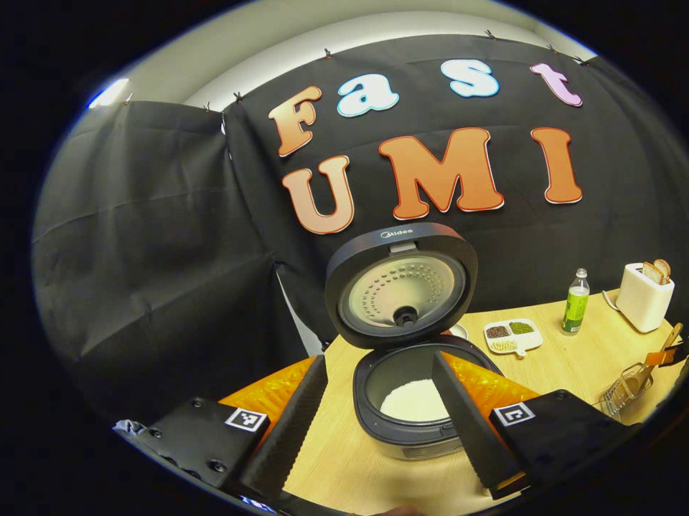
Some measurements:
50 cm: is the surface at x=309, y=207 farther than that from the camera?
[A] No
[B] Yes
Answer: [B]
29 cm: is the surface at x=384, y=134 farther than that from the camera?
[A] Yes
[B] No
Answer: [A]
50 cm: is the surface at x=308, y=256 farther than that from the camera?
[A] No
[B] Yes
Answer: [B]
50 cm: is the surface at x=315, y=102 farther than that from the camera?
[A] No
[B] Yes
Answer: [B]
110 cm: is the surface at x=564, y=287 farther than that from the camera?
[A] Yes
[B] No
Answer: [B]
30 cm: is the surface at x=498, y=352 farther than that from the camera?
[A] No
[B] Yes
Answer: [B]
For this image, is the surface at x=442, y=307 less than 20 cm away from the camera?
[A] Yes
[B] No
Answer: [B]
